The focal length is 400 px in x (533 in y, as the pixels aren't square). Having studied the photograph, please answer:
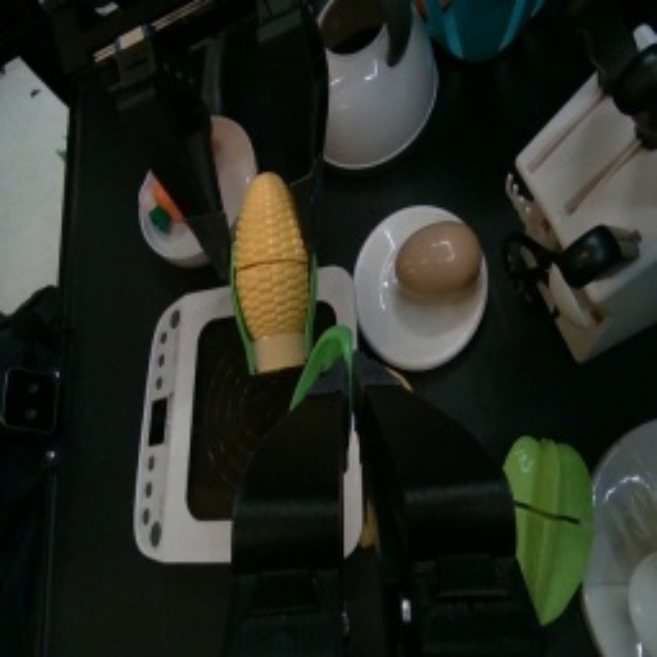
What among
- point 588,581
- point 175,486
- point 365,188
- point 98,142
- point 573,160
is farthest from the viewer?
point 98,142

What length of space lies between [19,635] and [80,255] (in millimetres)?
258

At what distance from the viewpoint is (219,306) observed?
1.018ft

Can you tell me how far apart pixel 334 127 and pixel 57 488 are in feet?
1.070

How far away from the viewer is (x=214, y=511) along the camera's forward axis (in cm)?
27.0

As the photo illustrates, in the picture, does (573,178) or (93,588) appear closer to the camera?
(573,178)

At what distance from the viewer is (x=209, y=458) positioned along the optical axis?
0.282m

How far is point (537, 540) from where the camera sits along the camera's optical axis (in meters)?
0.211

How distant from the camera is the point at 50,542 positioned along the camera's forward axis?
330mm

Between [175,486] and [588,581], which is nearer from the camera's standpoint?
[588,581]

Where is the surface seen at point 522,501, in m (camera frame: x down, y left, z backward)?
(0.073, -0.106, -0.222)

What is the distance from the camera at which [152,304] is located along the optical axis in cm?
37.2

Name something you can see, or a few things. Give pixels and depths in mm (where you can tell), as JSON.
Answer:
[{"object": "egg", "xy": [424, 278], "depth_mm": 276}, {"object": "cob", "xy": [268, 257]}]

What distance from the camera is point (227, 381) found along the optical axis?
11.60 inches

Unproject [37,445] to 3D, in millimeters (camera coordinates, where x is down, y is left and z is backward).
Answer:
(78, 256, -349)

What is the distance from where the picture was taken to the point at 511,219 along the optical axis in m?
0.298

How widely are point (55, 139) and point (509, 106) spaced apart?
179.4cm

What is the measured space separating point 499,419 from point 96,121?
496 mm
